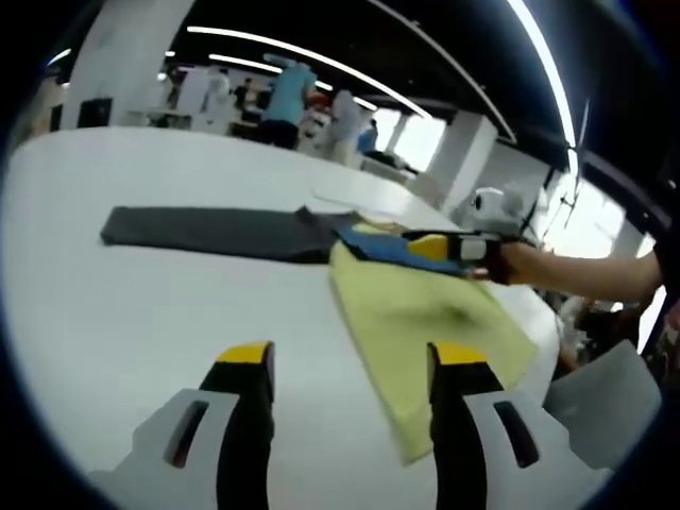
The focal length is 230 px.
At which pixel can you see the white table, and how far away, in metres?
(159, 308), 0.129 metres

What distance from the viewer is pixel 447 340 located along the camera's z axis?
9.37 inches

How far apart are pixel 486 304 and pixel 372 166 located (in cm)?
244.7

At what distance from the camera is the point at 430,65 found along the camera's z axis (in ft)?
8.729

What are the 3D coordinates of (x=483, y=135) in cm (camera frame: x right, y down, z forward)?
(263.0, -222.9, 341.1)

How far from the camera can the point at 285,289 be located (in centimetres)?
21.7

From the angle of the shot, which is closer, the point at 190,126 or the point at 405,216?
the point at 405,216

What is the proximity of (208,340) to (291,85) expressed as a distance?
2002 mm

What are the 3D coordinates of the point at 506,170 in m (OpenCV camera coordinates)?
(3.324, -1.676, 3.710)

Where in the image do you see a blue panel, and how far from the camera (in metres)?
(377,247), 0.369 metres

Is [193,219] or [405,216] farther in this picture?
[405,216]

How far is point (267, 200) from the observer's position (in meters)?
0.382

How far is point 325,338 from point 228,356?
11.4 cm

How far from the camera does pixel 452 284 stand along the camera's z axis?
15.01 inches

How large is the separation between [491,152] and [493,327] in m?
5.235

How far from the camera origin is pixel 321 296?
230mm

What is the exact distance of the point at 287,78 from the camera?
1.441m

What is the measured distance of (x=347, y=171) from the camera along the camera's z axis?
0.993m

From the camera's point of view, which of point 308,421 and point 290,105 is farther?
point 290,105

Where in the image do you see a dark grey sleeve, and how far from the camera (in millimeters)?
[213, 232], 241 millimeters
